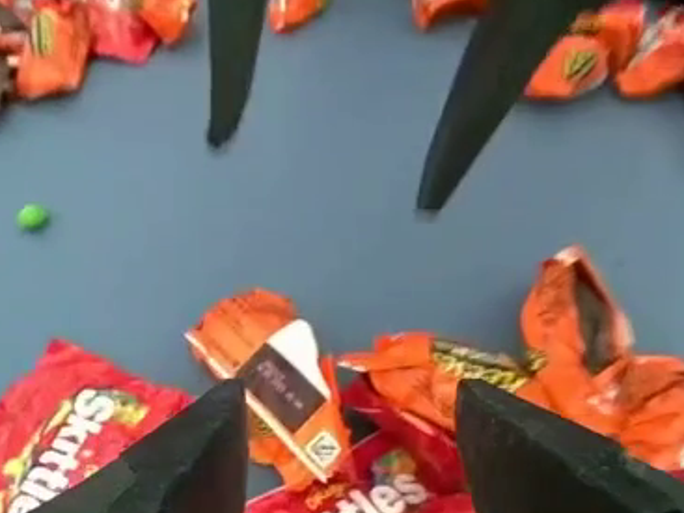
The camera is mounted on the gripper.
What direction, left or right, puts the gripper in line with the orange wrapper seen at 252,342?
Should be left.

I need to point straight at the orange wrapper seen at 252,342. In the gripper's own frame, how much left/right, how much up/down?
Go 1.0 inches to the left and 0.8 inches down.

